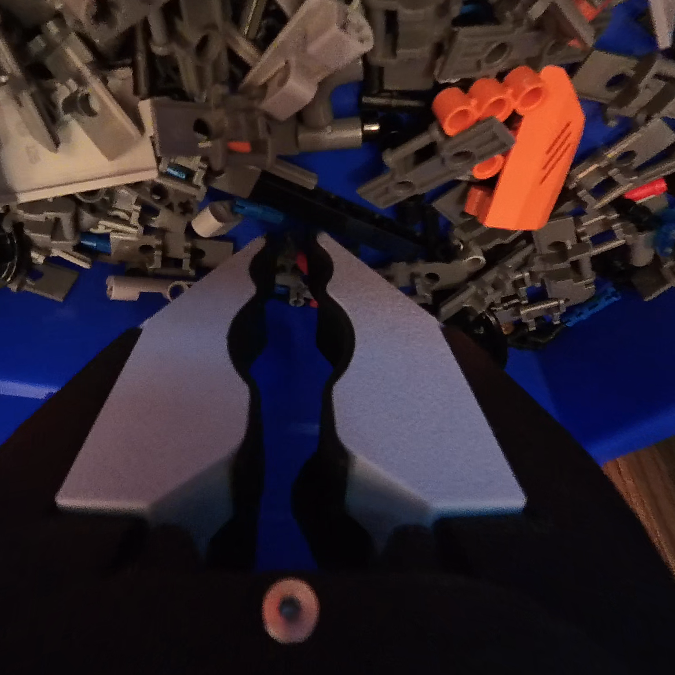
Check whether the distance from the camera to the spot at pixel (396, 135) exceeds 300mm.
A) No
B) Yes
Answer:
A) No
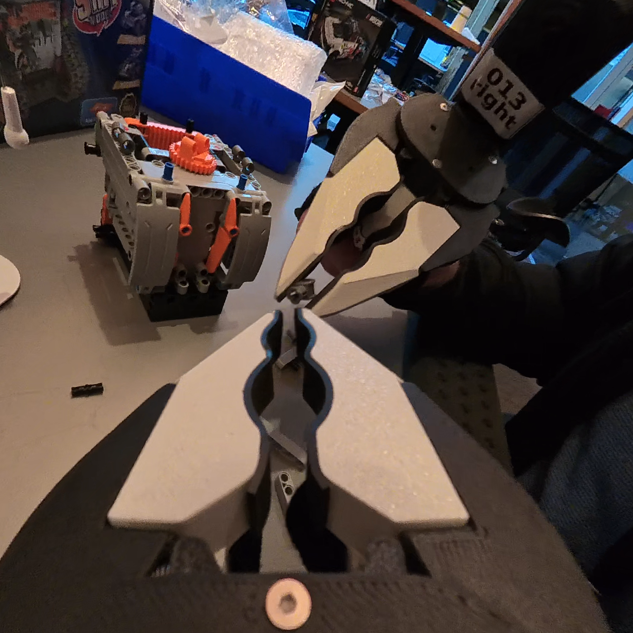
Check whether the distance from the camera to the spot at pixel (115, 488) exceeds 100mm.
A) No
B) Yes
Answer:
A) No
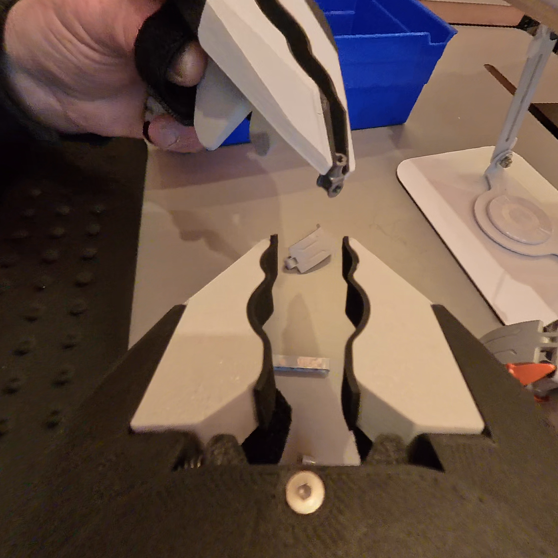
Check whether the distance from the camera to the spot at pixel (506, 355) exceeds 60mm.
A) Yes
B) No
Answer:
A) Yes
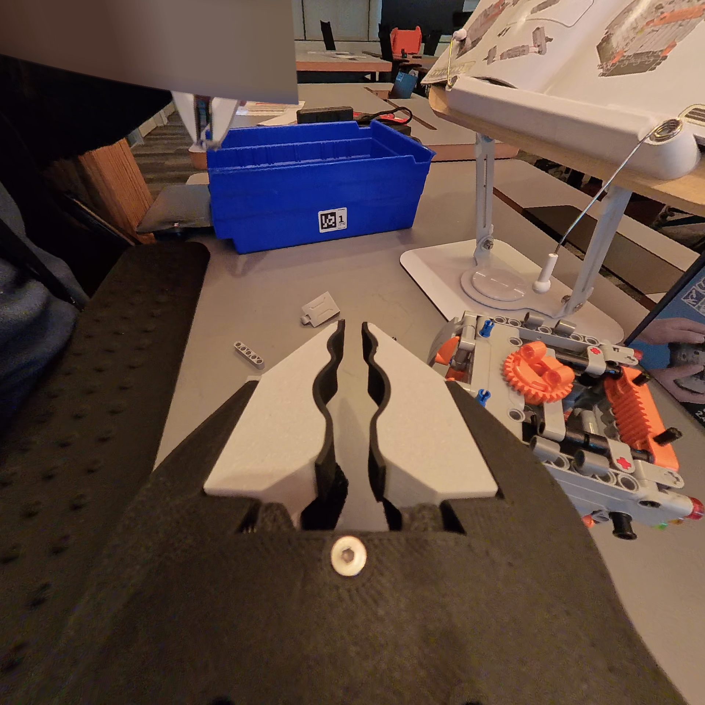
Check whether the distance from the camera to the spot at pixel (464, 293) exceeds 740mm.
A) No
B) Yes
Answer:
A) No
